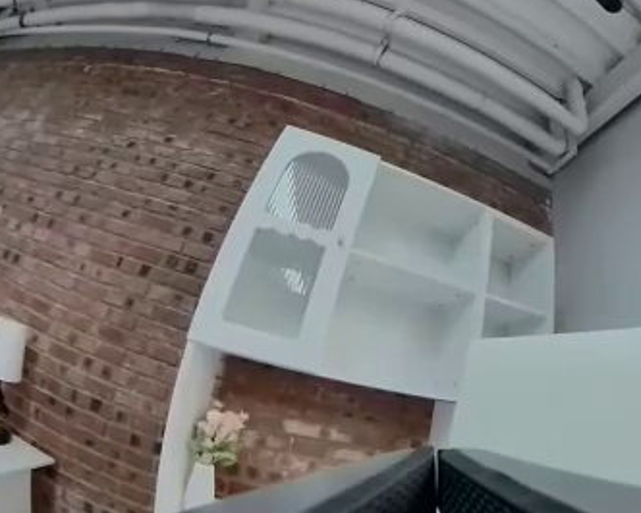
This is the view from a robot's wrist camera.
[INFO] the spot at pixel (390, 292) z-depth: 95 cm
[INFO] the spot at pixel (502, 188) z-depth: 138 cm
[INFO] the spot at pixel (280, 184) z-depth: 85 cm
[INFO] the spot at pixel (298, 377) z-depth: 95 cm
